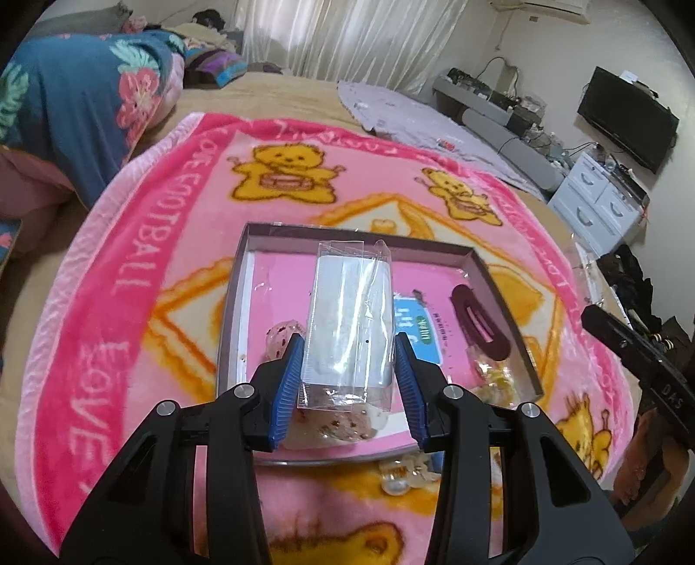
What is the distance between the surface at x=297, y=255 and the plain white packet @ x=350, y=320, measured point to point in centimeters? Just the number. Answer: 19.5
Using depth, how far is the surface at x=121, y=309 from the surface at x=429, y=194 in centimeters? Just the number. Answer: 53.8
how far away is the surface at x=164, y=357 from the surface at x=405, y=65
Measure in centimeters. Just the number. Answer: 297.1
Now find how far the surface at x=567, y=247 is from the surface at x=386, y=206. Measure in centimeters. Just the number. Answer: 62.5
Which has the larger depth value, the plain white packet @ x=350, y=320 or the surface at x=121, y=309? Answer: surface at x=121, y=309
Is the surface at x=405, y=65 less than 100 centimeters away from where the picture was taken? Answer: No.
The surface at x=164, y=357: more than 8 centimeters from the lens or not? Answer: Yes.
